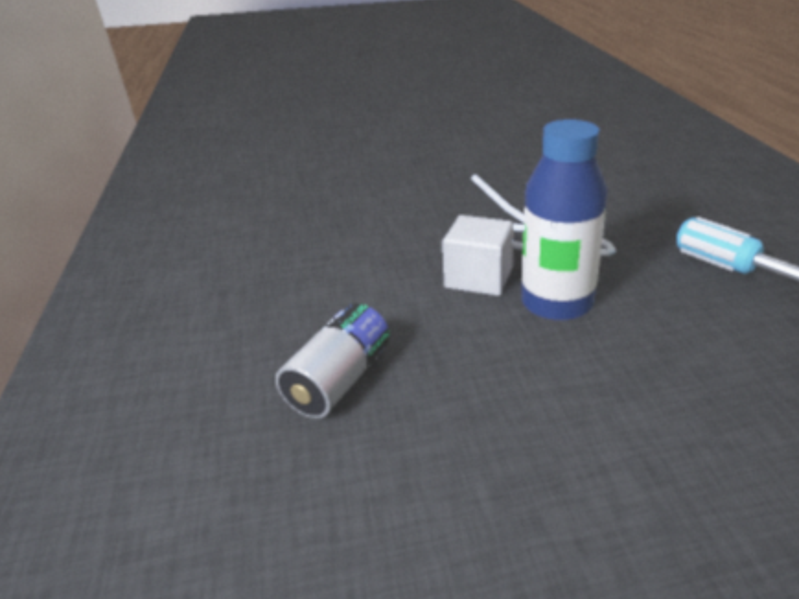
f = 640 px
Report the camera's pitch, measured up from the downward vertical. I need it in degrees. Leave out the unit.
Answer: 56
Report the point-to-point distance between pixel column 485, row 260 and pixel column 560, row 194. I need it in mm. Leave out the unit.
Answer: 75
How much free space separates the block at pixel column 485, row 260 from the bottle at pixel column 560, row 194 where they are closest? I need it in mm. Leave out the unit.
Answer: 14
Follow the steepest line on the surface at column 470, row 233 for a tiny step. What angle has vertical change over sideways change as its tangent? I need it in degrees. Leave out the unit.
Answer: 1
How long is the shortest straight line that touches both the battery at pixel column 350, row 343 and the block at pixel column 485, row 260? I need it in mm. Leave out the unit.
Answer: 76
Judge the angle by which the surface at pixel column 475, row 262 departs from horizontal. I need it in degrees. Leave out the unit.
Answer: 90
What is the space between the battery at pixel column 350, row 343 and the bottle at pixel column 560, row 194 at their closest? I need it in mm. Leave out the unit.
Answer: 95
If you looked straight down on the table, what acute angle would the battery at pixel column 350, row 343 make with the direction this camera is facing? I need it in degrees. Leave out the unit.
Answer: 33
